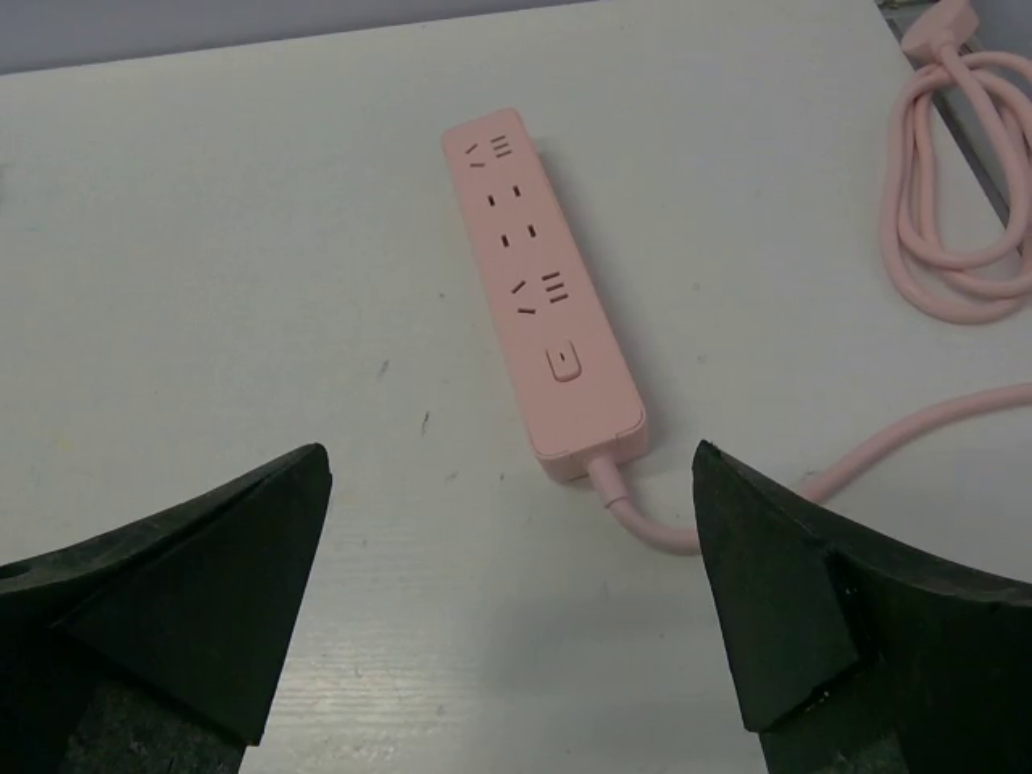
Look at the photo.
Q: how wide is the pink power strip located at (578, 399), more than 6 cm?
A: Nope
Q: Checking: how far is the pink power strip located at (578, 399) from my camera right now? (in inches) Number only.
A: 9.3
